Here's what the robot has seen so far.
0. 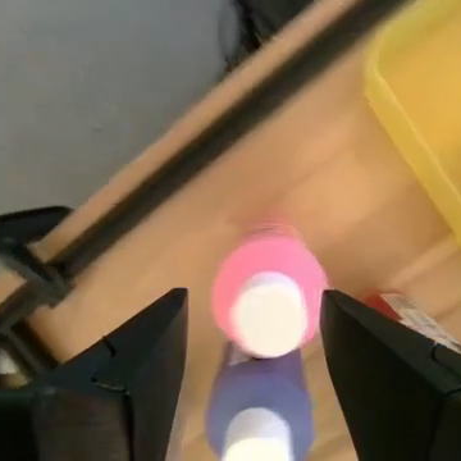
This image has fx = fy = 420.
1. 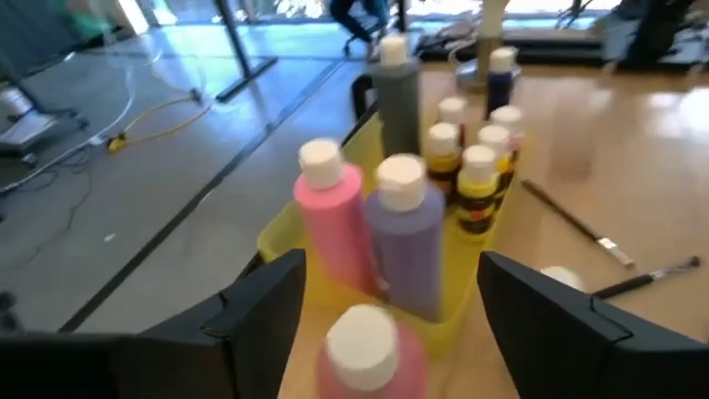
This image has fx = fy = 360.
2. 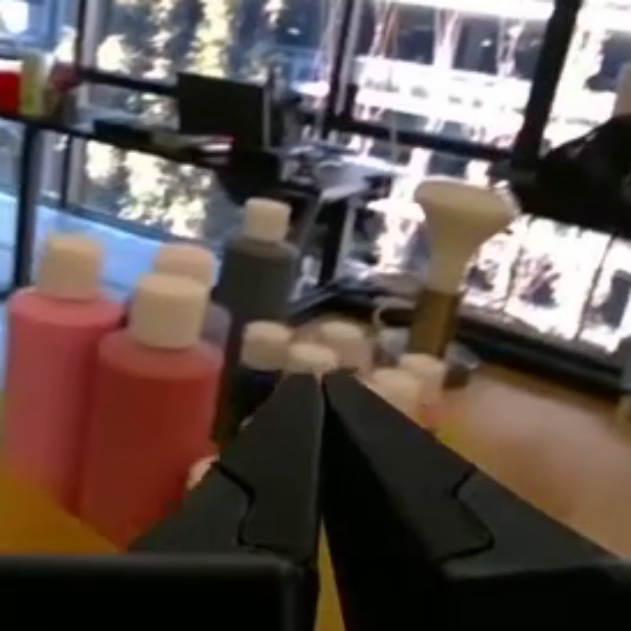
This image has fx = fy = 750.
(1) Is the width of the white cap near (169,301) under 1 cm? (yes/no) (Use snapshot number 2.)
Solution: no
